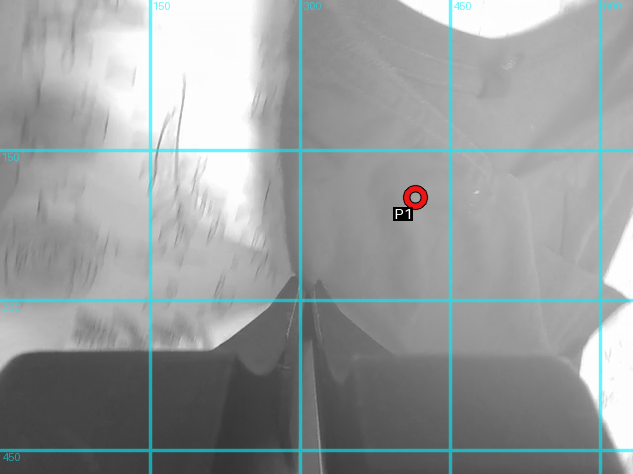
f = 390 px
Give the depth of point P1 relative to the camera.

0.157 meters

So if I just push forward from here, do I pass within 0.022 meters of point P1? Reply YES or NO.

NO

